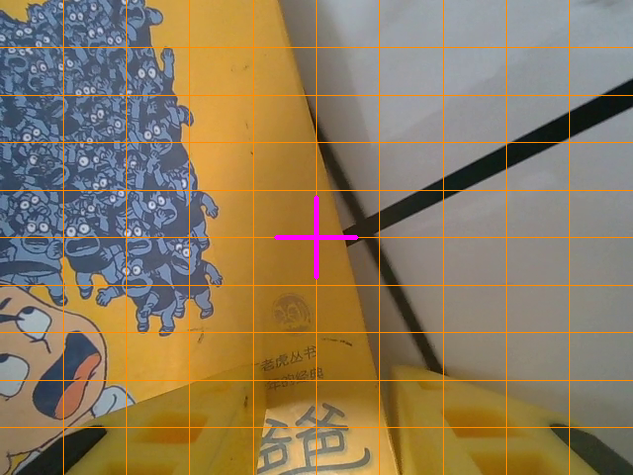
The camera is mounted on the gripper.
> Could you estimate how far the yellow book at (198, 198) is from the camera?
3.5 inches.
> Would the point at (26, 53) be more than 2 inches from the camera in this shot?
Yes.
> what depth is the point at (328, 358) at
3.2 inches.
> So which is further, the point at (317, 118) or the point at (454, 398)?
The point at (317, 118).
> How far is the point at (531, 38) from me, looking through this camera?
2.6 inches.
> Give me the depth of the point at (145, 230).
3.7 inches.
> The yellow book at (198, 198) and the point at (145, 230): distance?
0.7 inches.
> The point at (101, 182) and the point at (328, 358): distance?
2.8 inches.
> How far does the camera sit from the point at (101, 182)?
3.8 inches.
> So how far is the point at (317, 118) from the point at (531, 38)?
1.8 inches.
